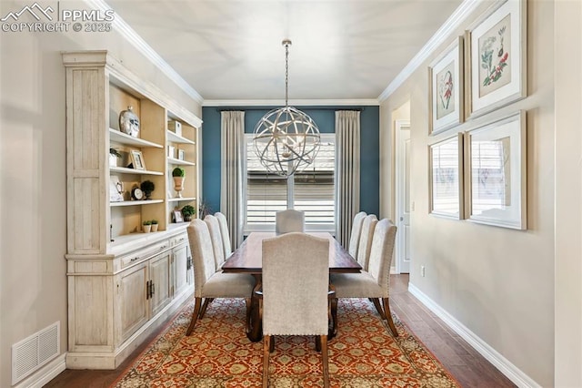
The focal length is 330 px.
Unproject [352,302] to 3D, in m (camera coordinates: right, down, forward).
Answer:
(0.74, 1.30, 3.90)

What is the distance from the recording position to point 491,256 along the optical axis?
100 inches

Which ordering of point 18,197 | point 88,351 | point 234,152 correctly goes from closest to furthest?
point 18,197 → point 88,351 → point 234,152

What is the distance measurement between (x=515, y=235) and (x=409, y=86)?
8.81 ft

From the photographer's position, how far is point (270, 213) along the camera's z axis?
227 inches

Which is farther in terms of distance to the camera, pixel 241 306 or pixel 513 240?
pixel 241 306

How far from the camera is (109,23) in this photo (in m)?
2.93

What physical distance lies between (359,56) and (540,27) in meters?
2.07

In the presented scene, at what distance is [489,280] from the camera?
8.46 feet

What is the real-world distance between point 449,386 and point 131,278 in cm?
257

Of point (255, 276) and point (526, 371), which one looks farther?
point (255, 276)

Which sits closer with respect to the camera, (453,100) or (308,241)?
(308,241)

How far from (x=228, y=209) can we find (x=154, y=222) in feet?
6.71

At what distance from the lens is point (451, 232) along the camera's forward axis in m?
3.20

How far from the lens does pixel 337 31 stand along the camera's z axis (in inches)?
128

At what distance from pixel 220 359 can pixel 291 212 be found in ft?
8.00

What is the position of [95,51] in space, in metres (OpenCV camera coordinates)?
(-1.45, -1.06, 2.42)

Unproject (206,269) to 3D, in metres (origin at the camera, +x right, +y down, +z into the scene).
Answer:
(-0.81, 0.72, 3.14)

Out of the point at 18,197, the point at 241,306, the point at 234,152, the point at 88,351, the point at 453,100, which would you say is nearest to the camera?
the point at 18,197

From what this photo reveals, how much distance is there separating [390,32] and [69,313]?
12.5ft

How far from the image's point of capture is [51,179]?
7.65ft

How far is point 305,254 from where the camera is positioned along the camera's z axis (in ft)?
7.27

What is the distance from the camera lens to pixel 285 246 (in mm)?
2203
